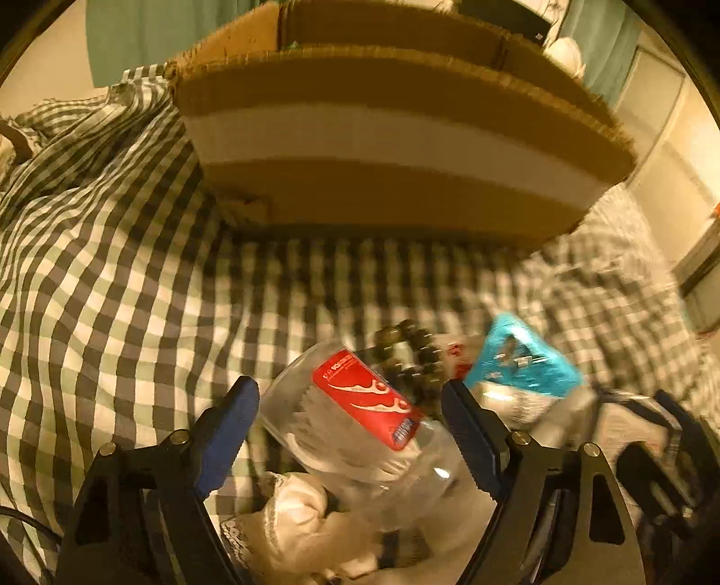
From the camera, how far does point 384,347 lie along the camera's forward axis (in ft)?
0.539

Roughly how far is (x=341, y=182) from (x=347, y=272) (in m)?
0.073

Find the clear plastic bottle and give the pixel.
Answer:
(360, 427)

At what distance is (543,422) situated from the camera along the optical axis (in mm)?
109

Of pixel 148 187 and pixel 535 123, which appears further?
pixel 148 187

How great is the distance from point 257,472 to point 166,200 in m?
0.166

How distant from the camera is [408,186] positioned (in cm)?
13.1

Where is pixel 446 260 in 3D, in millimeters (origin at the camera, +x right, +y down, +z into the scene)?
(72, -35, 195)

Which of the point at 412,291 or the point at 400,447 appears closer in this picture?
the point at 400,447

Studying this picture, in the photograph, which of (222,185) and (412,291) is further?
(412,291)

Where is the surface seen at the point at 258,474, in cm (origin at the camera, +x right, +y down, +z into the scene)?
(-4.4, 8.1, 11.3)

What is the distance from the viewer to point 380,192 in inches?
5.34

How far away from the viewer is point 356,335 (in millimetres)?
170

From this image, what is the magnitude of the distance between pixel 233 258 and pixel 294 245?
0.147 feet

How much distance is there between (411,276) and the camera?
0.191 meters

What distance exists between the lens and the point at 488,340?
149mm

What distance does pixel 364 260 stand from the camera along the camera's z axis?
193mm

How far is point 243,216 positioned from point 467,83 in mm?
132
